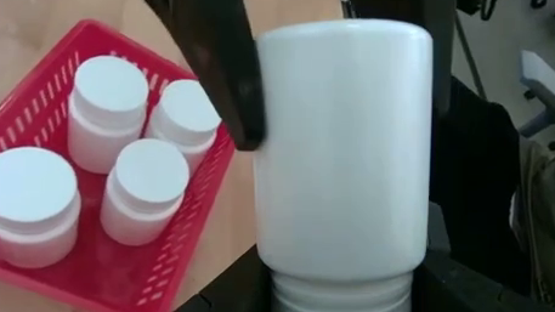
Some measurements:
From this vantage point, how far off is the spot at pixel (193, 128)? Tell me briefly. Approximately 0.219 meters.
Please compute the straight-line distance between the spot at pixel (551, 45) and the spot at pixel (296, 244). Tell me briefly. Just about 3.978 meters.
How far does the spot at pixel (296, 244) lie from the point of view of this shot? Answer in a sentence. Its depth is about 0.080 meters.
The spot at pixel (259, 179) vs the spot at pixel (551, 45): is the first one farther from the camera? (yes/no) No.
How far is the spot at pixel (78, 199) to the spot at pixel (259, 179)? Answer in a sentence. They're about 0.130 meters apart.
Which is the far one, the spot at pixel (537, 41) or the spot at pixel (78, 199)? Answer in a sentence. The spot at pixel (537, 41) is further.
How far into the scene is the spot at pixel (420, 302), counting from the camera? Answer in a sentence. The camera is 0.087 meters from the spot at pixel (420, 302).
